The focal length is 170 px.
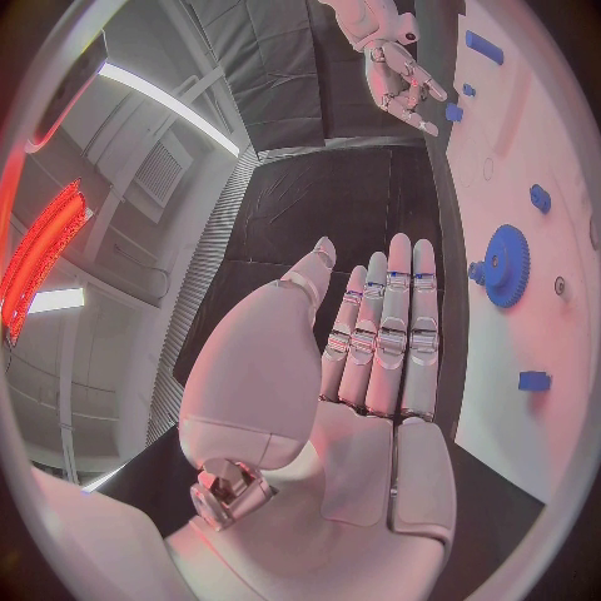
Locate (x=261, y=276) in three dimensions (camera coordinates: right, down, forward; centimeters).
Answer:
(-23.4, -11.6, 91.6)

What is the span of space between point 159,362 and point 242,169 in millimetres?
1663

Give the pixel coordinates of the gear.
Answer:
(505, 264)

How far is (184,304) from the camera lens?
47.05 inches

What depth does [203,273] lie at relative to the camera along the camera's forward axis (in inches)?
47.22

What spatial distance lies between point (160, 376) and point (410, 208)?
6.412 ft

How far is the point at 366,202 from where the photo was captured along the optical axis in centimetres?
77.7

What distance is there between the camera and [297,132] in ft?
3.34

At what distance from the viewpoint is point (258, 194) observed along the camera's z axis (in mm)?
1154

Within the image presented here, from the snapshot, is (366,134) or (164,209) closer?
(366,134)

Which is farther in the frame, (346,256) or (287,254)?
(287,254)

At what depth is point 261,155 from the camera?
1344mm

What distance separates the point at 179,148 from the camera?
1421mm

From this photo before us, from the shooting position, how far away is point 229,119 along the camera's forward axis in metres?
1.82

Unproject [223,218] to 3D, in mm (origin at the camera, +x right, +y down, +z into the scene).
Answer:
(-688, -578, 1307)

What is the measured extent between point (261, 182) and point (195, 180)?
1.21 m

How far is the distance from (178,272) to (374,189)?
168.8 centimetres
